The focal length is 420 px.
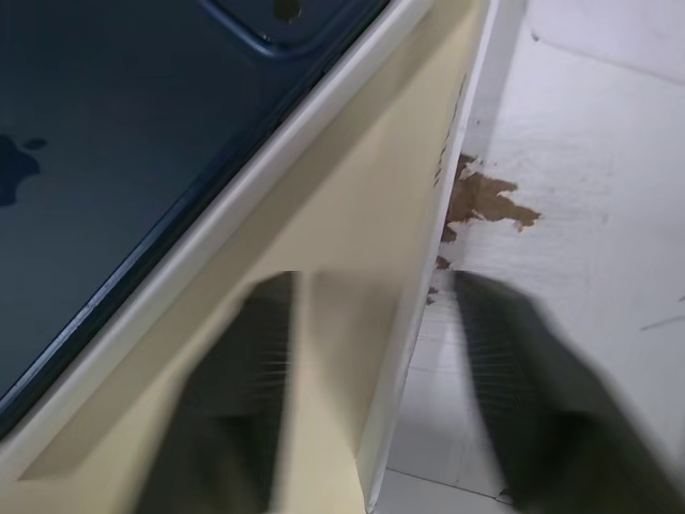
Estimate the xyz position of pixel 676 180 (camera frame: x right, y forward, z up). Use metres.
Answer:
(0.107, 0.131, 0.024)

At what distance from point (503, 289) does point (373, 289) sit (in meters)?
0.04

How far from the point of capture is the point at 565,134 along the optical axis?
0.13 metres

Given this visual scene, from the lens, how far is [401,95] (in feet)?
0.41

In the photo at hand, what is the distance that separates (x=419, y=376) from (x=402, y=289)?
0.02 metres

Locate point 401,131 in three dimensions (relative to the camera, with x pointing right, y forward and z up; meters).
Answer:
(0.019, 0.123, 0.037)

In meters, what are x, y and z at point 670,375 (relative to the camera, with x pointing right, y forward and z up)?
(0.099, 0.124, -0.036)

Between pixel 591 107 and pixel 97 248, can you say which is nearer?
pixel 97 248

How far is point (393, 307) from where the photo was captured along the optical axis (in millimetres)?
118

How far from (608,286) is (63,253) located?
14.5 centimetres

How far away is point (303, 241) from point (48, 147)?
6.3cm

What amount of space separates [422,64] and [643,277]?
9.3cm

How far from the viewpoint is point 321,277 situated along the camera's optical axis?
4.63 inches

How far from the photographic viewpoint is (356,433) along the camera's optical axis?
0.373 ft

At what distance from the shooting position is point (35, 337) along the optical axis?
85 millimetres

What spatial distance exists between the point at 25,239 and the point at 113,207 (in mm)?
20

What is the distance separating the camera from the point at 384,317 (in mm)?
118

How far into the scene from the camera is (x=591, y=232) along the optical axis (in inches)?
5.04

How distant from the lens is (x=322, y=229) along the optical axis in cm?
11.9

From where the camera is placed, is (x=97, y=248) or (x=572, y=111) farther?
(x=572, y=111)

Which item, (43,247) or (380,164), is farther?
(380,164)
